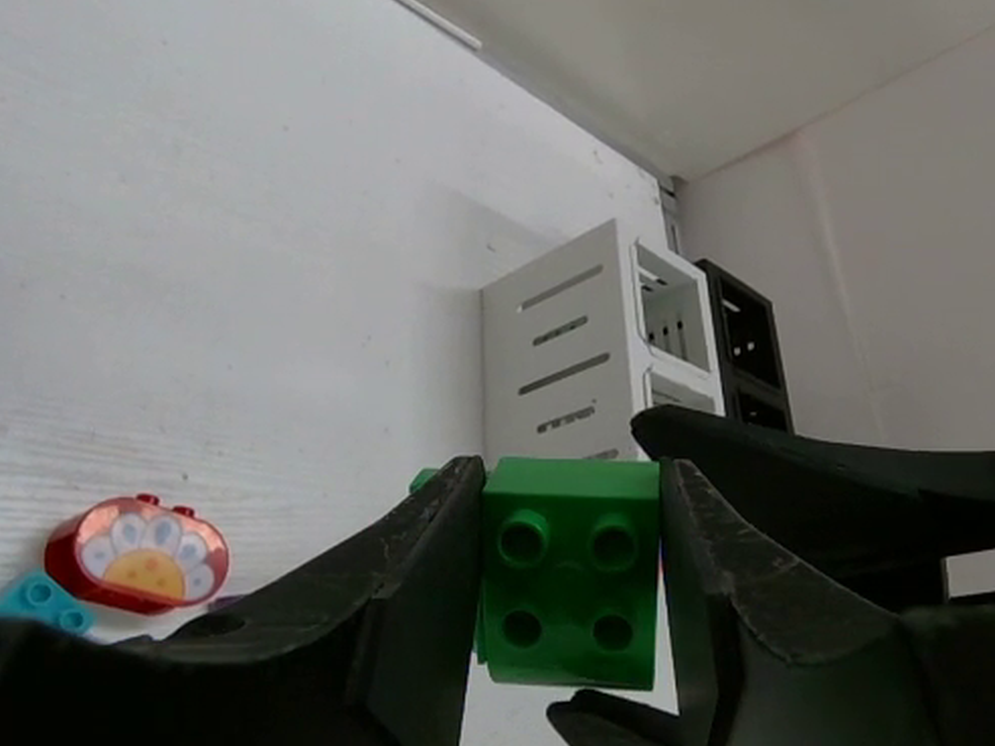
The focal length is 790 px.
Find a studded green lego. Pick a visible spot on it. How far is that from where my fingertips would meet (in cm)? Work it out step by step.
Where the fingertips would meet: pixel (569, 475), depth ≈ 14.9 cm
Studded green lego: pixel (569, 591), depth ≈ 14.0 cm
Ahead = object depth - fingertip depth = 14.0 - 14.9 = -0.9 cm
Right of the fingertips ≈ 0.0 cm
Down from the fingertips ≈ 2.0 cm
Straight-line distance = √(ahead² + right² + down²) = √((-0.9)² + 0.0² + 2.0²) = 2.2 cm
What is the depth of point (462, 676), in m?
0.12
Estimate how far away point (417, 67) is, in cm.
60.0
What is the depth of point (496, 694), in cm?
48.5
